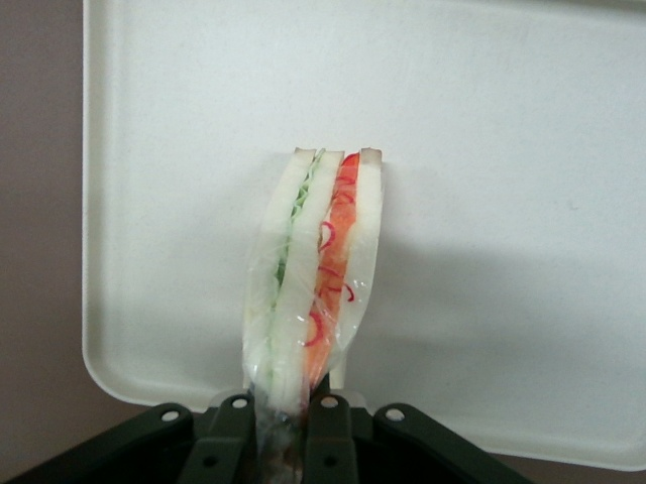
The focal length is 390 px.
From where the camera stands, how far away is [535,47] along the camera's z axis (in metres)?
0.208

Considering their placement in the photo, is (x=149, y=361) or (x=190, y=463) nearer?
(x=190, y=463)

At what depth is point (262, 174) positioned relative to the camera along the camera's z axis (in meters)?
0.227

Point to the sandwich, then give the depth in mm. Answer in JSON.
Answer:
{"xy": [314, 277], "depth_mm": 138}

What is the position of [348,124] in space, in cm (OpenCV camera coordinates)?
(1.3, -6.9, 21.9)

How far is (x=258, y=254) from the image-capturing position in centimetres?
14.7

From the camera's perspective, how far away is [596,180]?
0.220 meters

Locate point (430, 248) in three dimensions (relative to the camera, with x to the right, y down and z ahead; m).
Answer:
(0.062, 0.001, 0.231)

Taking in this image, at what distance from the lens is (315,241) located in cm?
14.5

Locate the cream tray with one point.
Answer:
(505, 151)

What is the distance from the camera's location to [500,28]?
0.207m

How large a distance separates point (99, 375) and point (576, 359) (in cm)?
30.2

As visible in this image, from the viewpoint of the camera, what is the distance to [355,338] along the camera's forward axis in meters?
0.243

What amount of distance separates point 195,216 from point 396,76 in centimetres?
14.0

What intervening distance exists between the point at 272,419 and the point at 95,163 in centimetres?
18.8

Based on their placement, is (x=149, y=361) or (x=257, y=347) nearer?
(x=257, y=347)

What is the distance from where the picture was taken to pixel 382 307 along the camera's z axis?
0.239 m

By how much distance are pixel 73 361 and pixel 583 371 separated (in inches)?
12.97

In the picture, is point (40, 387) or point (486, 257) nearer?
point (486, 257)
